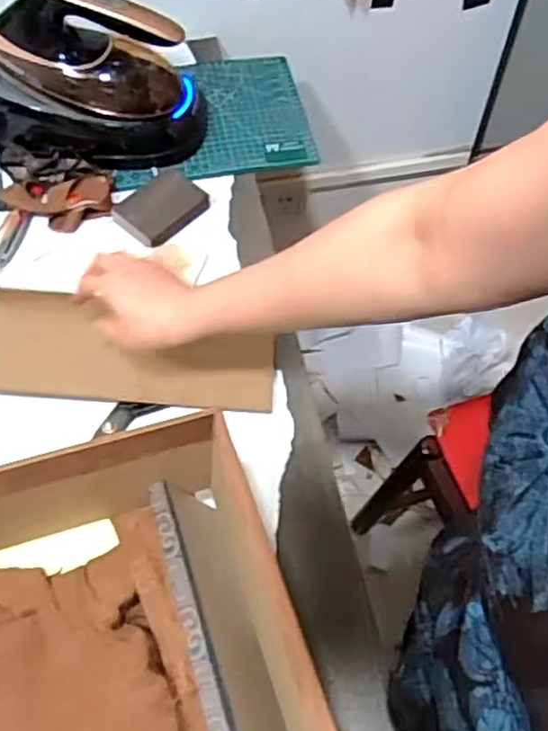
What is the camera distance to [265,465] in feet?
2.364

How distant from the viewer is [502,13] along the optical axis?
1.171 m

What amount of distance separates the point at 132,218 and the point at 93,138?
5.04 inches

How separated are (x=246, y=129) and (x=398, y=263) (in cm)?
55.3

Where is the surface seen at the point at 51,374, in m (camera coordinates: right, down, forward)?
(-0.235, 0.009, 0.747)

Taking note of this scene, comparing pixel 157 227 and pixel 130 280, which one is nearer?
pixel 130 280

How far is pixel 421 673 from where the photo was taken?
472 mm

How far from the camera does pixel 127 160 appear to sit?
0.903 metres

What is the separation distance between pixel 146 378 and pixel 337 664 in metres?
0.327

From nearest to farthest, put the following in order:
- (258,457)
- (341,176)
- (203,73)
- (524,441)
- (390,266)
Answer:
1. (524,441)
2. (390,266)
3. (258,457)
4. (203,73)
5. (341,176)

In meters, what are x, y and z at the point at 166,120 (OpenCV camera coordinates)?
(-0.135, -0.306, 0.886)

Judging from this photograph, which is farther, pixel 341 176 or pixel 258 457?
pixel 341 176

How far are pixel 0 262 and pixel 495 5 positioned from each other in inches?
34.21

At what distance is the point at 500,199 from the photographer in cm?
36.9

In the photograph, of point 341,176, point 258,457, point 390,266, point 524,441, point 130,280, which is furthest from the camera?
point 341,176

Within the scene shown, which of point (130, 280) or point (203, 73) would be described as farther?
point (203, 73)

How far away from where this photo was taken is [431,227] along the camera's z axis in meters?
0.431

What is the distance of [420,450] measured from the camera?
1065 millimetres

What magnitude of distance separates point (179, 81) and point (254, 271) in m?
0.458

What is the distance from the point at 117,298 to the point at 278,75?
552 millimetres

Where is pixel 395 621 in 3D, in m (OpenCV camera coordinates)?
(0.217, 0.464, 1.332)

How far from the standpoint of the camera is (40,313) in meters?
0.784

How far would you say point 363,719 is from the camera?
0.623 meters
